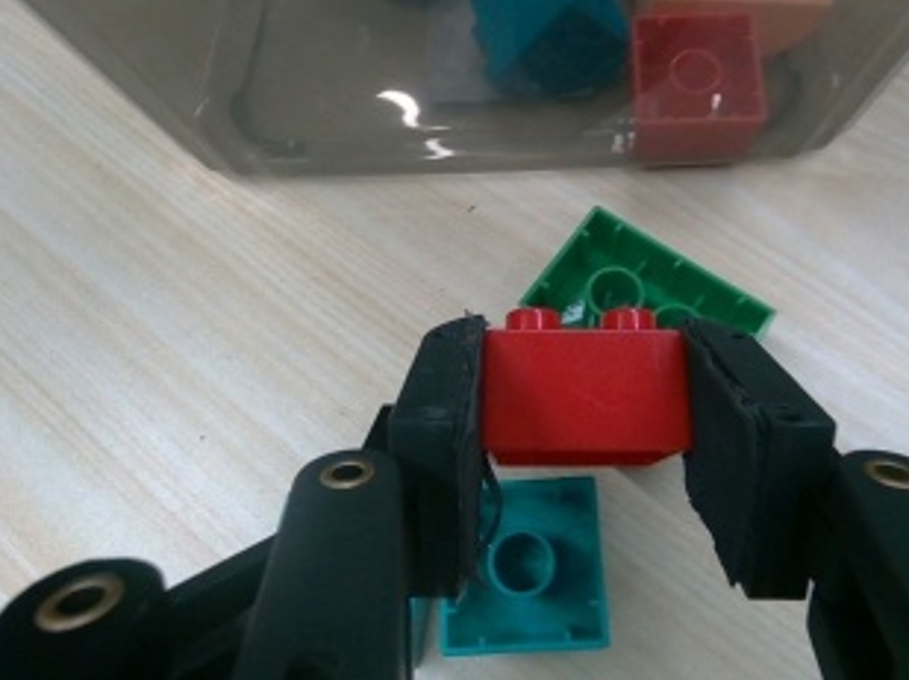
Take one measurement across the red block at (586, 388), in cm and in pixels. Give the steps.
Actual size ≈ 1.9 cm
Edges: (586, 331), (586, 463)
Size in the image = 463 - 331 = 132 px
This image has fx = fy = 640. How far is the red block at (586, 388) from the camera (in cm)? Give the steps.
Distance = focal length * actual size / size in the image = 640 * 1.9 / 132 = 9.2 cm
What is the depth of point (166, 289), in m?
0.176
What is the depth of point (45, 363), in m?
0.169
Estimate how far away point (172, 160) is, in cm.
19.2
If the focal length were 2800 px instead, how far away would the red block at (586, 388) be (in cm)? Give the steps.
Distance = focal length * actual size / size in the image = 2800 * 1.9 / 132 = 40.3 cm
